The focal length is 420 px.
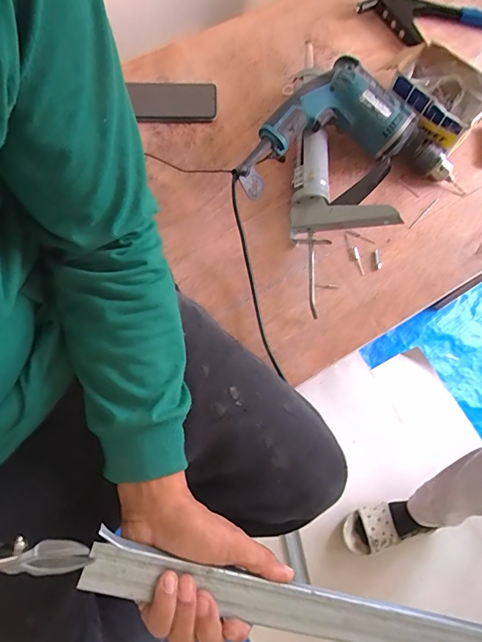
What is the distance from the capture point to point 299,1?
2.529 ft

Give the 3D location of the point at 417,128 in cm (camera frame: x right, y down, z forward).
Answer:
(25.0, -27.4, 59.3)

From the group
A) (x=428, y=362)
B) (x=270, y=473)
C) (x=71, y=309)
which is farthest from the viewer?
(x=428, y=362)

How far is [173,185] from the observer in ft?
1.991

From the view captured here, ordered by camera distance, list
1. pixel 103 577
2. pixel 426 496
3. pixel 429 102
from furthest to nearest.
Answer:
pixel 426 496
pixel 429 102
pixel 103 577

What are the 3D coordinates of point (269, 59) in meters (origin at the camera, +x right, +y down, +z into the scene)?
(0.047, -0.443, 0.697)

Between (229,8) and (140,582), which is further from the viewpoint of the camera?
(229,8)

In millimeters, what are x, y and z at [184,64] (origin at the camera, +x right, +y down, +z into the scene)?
(-95, -434, 690)

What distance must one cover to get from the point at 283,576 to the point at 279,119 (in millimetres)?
522

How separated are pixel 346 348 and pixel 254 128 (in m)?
0.364

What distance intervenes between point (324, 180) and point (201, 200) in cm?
17.9

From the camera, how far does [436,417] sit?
1.196 metres

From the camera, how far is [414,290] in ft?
1.894

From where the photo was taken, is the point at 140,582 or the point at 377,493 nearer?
the point at 140,582

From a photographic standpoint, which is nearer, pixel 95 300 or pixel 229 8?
pixel 95 300

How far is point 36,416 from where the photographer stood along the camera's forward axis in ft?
1.274

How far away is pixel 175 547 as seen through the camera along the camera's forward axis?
34.5 cm

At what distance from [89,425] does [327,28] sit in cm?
75.2

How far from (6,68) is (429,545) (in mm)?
1261

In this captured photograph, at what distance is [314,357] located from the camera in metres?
0.550

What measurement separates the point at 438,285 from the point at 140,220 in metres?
0.424

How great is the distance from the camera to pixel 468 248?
60.2cm

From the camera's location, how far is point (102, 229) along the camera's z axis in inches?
13.32
